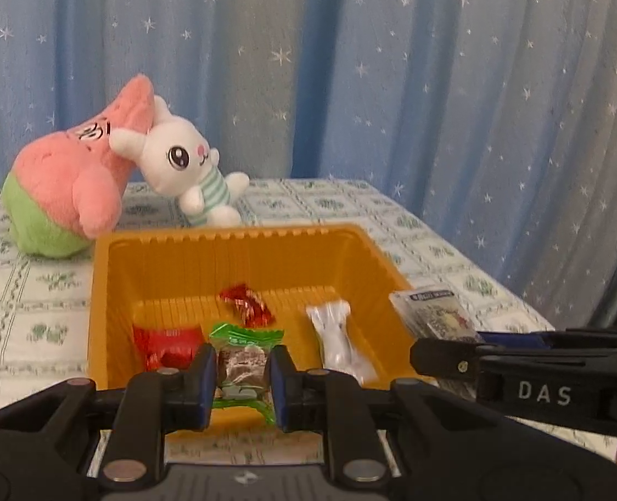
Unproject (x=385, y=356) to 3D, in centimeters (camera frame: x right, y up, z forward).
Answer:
(7.3, -9.7, 36.8)

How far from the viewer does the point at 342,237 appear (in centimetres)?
43.6

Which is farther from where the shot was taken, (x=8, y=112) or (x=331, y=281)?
(x=8, y=112)

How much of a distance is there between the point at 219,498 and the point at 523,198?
3.252ft

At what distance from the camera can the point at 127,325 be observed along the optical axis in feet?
1.06

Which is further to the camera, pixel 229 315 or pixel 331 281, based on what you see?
pixel 331 281

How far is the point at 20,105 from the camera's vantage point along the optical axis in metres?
0.64

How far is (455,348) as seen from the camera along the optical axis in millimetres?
179

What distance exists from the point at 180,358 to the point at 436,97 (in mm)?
772

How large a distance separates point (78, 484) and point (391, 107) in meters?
0.83

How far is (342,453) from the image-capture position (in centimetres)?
6.6

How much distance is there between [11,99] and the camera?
623mm

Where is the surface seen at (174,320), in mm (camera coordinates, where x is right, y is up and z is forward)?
(-123, -65, 363)

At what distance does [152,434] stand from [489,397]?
0.406 ft

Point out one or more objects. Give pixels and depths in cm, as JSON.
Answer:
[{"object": "green-wrapped candy", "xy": [244, 366], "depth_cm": 13.2}]

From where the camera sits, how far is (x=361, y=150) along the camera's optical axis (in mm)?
826

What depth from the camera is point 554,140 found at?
922mm

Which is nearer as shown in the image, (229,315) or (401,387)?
(401,387)
